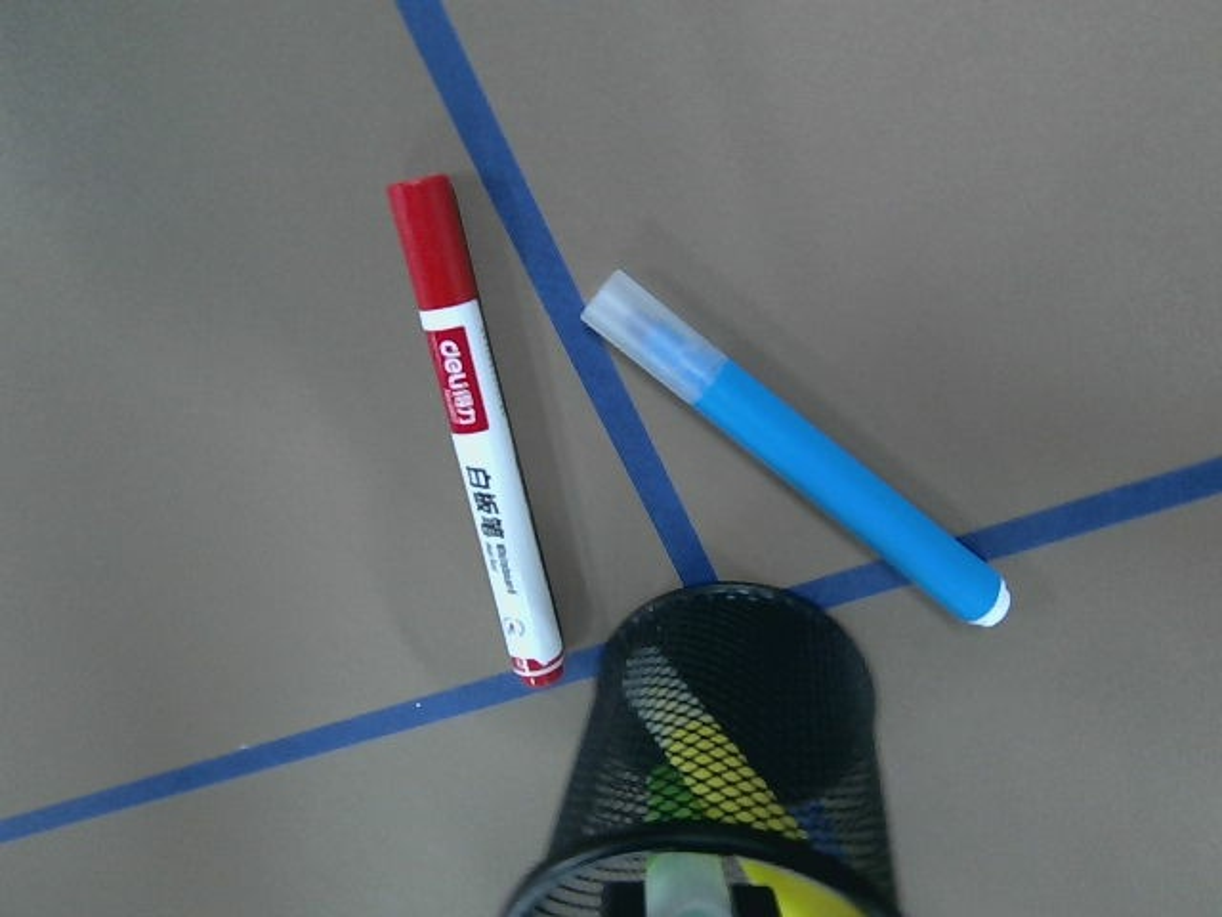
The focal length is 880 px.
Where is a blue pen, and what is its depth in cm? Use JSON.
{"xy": [625, 314], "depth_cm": 21.4}
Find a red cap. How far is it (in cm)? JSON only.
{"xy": [422, 201], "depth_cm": 20.9}
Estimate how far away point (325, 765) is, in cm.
29.9
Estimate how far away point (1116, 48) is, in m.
0.185
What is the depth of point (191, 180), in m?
0.228
